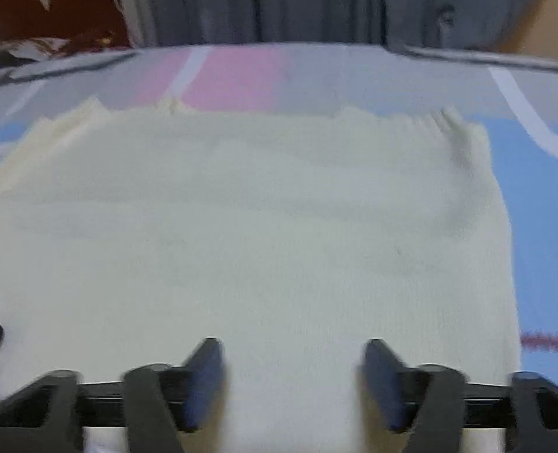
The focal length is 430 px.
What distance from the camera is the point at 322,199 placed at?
26.7 cm

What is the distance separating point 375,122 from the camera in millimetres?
329

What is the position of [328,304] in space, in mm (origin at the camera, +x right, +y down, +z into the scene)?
(24, 38, 210)

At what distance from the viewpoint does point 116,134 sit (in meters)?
0.36

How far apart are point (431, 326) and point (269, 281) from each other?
8.5cm

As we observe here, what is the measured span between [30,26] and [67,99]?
1343 mm

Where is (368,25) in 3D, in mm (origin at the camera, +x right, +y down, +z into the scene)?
(267, -610, 1198)

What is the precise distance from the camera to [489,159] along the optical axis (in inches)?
10.59

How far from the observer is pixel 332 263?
22.8 centimetres

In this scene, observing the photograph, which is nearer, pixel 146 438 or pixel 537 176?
pixel 146 438

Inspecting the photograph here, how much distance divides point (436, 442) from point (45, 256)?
10.35 inches

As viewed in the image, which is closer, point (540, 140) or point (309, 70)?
point (540, 140)

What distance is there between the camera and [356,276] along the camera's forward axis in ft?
0.72

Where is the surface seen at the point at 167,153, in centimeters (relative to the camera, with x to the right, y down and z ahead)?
(-8.7, -5.8, 32.8)

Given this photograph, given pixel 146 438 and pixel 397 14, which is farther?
pixel 397 14

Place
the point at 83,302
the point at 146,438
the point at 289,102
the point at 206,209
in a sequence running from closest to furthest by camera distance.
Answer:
the point at 146,438, the point at 83,302, the point at 206,209, the point at 289,102

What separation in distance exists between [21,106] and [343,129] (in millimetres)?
402

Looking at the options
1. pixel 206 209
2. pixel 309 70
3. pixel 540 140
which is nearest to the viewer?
pixel 206 209

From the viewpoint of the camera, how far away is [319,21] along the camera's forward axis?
4.074 feet

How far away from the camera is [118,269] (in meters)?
0.24

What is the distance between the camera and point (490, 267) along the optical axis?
0.21 meters

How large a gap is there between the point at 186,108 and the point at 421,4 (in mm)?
998

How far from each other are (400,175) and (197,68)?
28.9cm
